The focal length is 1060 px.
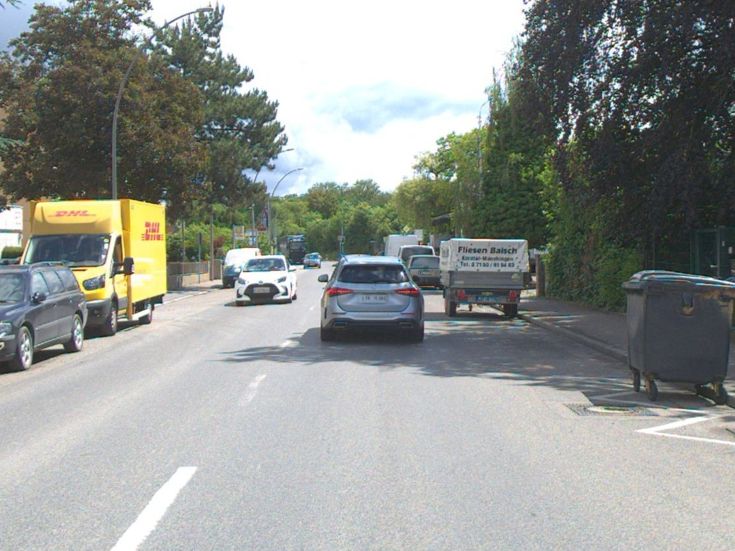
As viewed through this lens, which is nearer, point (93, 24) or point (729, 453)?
point (729, 453)

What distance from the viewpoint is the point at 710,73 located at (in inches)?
759

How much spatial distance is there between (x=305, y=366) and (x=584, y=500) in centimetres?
799

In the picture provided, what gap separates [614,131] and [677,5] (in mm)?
2561

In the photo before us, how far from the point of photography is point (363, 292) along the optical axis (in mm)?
17340

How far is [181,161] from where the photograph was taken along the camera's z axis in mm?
40384

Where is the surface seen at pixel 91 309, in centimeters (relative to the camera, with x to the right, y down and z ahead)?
(-486, 57, 1868)

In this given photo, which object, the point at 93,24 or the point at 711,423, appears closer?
the point at 711,423

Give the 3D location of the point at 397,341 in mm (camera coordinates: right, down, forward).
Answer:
(526, 1095, 18475)

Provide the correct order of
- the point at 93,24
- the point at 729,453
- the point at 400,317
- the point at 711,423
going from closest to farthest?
the point at 729,453, the point at 711,423, the point at 400,317, the point at 93,24

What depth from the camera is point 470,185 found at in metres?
43.7

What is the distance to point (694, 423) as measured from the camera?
32.3 ft

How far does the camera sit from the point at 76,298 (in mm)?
17448

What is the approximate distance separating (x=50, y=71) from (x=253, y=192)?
11199 millimetres

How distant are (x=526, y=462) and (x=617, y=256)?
1789 centimetres

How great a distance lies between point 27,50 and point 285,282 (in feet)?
56.4

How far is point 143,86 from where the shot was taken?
144 feet

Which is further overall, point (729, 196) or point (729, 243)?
point (729, 243)

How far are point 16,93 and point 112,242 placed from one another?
839 inches

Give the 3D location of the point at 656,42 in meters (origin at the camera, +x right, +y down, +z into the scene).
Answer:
(4.92, -3.78, 17.89)

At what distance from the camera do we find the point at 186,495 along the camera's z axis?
22.2ft

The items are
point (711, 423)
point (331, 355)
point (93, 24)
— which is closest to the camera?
point (711, 423)

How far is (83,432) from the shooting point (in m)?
9.29
